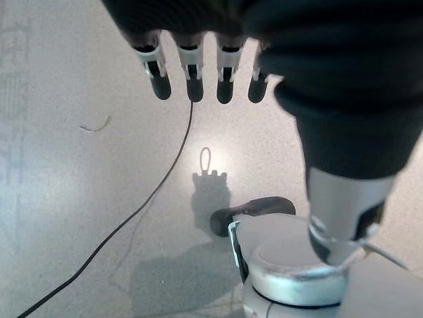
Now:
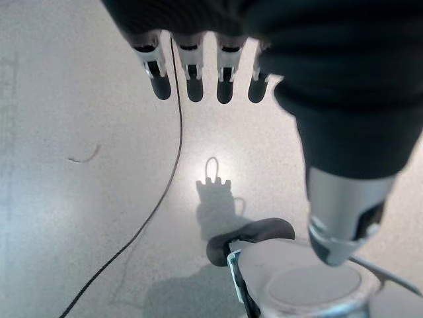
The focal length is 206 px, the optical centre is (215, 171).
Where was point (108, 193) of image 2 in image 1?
[117, 162]
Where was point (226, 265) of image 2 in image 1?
[227, 235]
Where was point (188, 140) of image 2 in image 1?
[197, 115]
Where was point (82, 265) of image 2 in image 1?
[91, 228]
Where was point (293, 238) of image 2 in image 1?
[293, 213]
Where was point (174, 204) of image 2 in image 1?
[181, 176]
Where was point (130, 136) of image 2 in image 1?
[141, 108]
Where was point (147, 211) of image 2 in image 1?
[155, 181]
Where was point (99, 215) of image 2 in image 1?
[109, 182]
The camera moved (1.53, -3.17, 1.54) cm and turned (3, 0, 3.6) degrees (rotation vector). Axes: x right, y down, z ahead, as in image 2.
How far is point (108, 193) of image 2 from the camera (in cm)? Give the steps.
In image 1: (117, 162)
Lens distortion: small
With the camera's turn undone = (117, 162) rotated by (-3, 0, -3.6) degrees = (117, 179)
Shift in y = 179 - 193 = -14 px
Pixels from centre = 179 - 171 = 8 px
Depth = (focal length * move down - pixels from centre * move ahead) / shift = (206 * (-3.17) - 8 * 1.54) / (-14) = (-653.02 - 12.32) / (-14) = -665.34 / (-14) = 47.5 cm
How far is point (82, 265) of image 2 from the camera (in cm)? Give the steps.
In image 1: (91, 228)
Lens distortion: small
With the camera's turn undone = (91, 228) rotated by (-3, 0, -3.6) degrees = (93, 248)
Shift in y = 248 - 265 = -17 px
Pixels from centre = 248 - 171 = 77 px
Depth = (focal length * move down - pixels from centre * move ahead) / shift = (206 * (-3.17) - 77 * 1.54) / (-17) = (-653.02 - 118.58) / (-17) = -771.6 / (-17) = 45.4 cm
